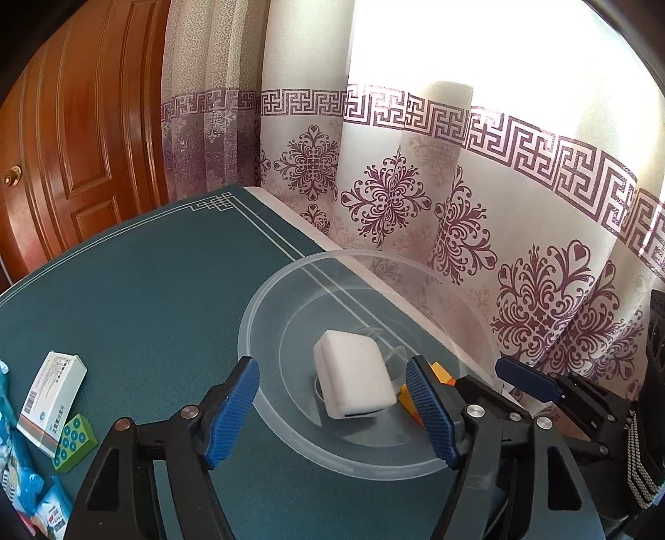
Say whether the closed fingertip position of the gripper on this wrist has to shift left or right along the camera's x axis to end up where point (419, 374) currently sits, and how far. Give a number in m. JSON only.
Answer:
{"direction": "right", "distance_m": 0.036}

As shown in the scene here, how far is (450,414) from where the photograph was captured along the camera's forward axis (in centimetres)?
7.3

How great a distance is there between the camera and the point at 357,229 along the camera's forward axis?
0.322 meters

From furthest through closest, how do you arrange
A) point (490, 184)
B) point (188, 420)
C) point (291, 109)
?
1. point (291, 109)
2. point (490, 184)
3. point (188, 420)

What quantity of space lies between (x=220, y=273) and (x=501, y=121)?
13.13 inches

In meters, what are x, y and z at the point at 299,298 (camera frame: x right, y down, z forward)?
(-0.035, 0.006, 0.250)

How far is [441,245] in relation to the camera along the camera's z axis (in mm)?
269

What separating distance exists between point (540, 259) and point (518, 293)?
0.038 m

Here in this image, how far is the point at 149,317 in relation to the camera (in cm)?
21.5

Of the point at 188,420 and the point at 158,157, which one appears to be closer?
the point at 188,420

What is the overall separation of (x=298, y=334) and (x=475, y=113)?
0.273 m

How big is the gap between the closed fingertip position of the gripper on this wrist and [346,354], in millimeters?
42

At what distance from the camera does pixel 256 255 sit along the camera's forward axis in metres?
0.310

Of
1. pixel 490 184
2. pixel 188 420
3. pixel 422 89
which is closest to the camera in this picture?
pixel 188 420

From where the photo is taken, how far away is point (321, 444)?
0.142 meters

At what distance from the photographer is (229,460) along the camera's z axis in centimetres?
14.0

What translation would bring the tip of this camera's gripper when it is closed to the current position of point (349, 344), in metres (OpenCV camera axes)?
(0.011, 0.002, 0.046)

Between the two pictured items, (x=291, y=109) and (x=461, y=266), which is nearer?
(x=461, y=266)

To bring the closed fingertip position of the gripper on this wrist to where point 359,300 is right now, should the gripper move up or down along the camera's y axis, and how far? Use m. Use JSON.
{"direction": "up", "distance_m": 0.026}

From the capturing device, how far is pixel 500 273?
0.704 feet

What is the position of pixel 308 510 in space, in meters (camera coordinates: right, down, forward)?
(-0.017, 0.144, 0.123)

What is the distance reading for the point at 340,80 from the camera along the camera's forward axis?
1.064 feet

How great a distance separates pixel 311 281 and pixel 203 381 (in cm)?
14.3

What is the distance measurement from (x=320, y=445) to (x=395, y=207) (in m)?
0.311

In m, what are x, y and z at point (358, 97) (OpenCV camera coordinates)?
(0.025, -0.206, 0.214)

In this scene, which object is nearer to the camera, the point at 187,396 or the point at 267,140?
the point at 187,396

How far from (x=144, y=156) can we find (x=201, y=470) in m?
0.980
